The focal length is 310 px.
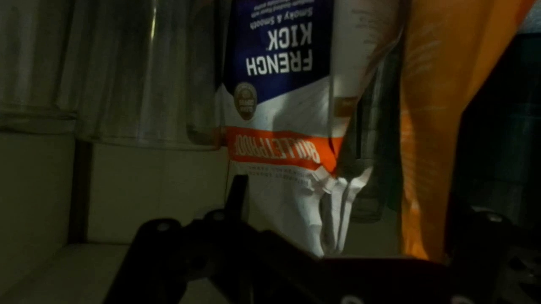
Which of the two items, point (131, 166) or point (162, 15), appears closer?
point (162, 15)

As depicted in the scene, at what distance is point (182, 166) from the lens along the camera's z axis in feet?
1.285

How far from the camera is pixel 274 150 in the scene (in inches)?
7.00

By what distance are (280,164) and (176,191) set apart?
0.250m

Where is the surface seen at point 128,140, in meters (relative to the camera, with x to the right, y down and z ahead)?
(-0.084, -0.007, 0.182)

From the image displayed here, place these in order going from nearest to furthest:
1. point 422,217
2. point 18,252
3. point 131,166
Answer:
point 422,217 → point 18,252 → point 131,166

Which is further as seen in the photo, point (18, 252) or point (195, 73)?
point (18, 252)

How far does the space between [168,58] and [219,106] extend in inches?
1.70

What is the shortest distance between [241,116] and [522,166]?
28.8 cm

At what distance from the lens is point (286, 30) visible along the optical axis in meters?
0.161

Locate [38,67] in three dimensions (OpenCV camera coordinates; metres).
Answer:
(-0.132, -0.049, 0.175)

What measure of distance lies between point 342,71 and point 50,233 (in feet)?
1.144

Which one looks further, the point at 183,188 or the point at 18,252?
the point at 183,188

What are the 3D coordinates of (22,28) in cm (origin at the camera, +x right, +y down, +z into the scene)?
(-13.7, -6.9, 17.0)

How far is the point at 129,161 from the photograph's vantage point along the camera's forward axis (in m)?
0.383

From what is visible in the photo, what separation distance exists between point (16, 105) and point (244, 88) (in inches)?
4.79

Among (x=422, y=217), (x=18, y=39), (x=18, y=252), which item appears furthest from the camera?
(x=18, y=252)

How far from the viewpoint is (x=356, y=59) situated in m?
0.145

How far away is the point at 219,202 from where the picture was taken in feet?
1.314

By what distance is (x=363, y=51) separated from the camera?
0.475 feet

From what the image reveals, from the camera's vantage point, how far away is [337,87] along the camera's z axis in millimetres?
149

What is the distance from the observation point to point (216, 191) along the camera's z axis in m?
0.399

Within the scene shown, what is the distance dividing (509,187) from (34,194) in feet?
1.513
